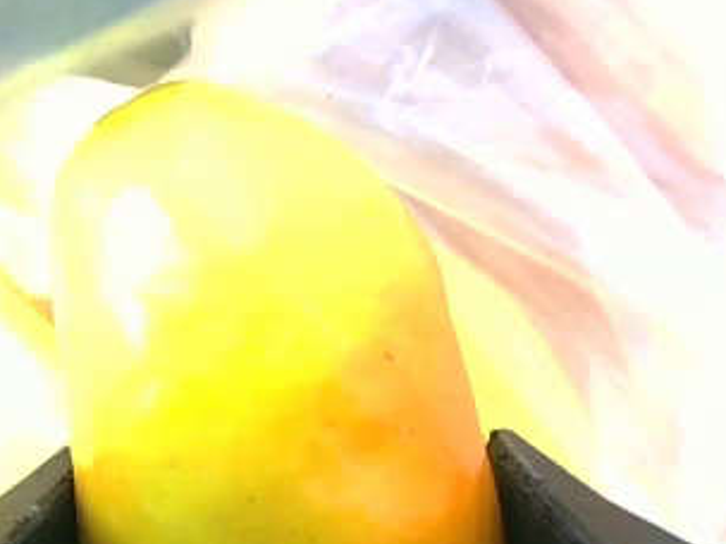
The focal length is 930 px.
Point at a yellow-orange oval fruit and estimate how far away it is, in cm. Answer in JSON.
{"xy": [292, 535], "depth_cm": 10.3}
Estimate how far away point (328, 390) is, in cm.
10.5
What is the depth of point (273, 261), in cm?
10.6
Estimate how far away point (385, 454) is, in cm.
10.7
